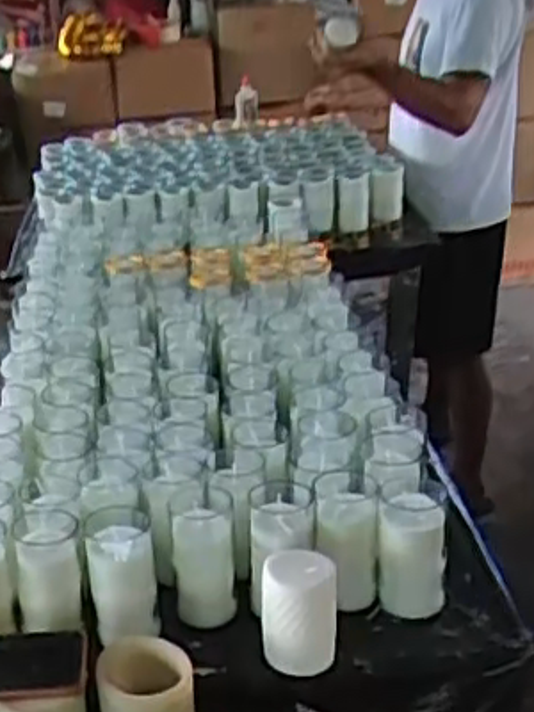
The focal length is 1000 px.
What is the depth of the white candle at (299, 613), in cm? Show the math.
Edge pixels: (297, 548), (297, 677)
True span ≈ 12.5 cm
Span in the image = 677 − 548 = 129 px
Depth = focal length × true span ÷ span in the image = 1000 × 12.5 ÷ 129 = 96.9 cm
